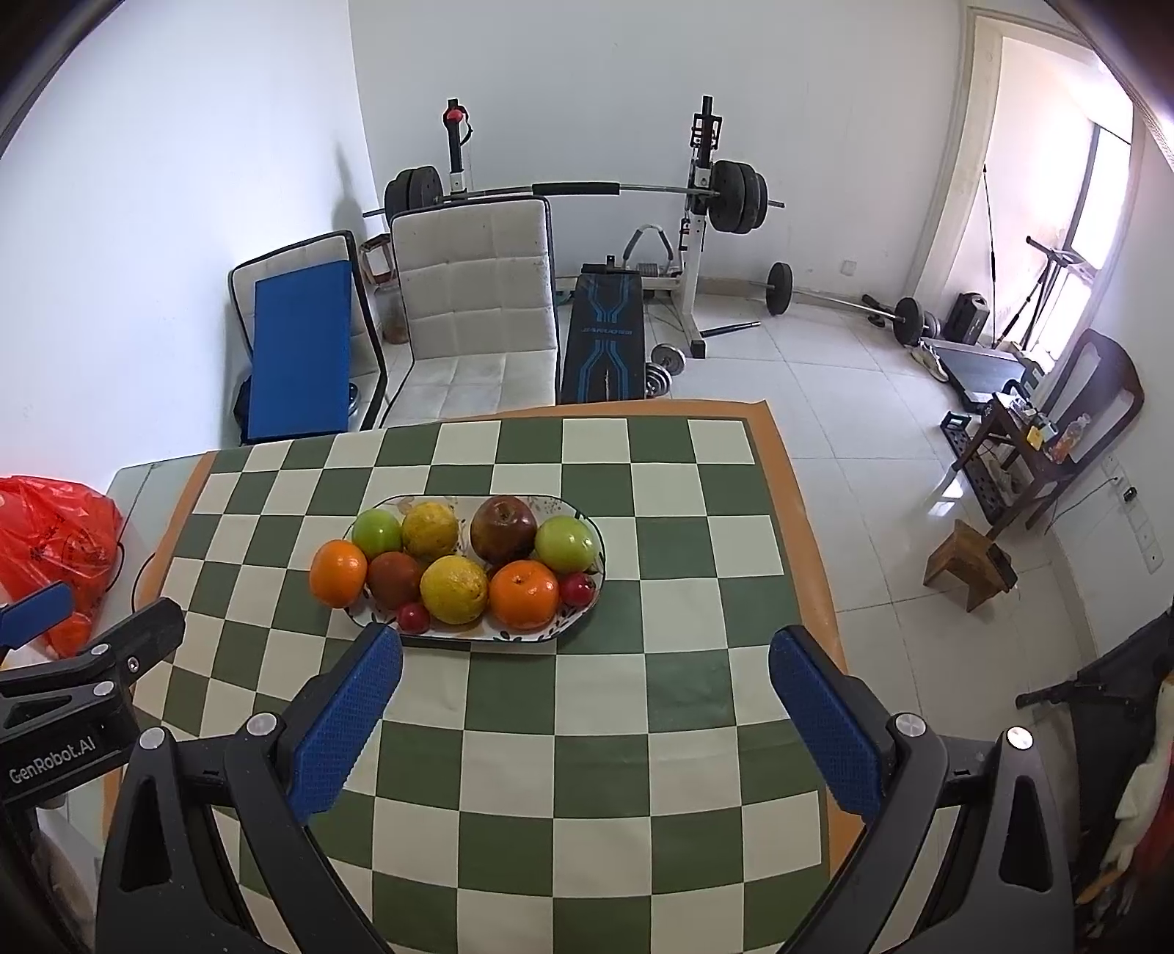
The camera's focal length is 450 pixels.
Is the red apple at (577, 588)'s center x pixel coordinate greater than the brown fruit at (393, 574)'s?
yes

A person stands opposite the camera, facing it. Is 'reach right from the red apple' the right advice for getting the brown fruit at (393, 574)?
yes

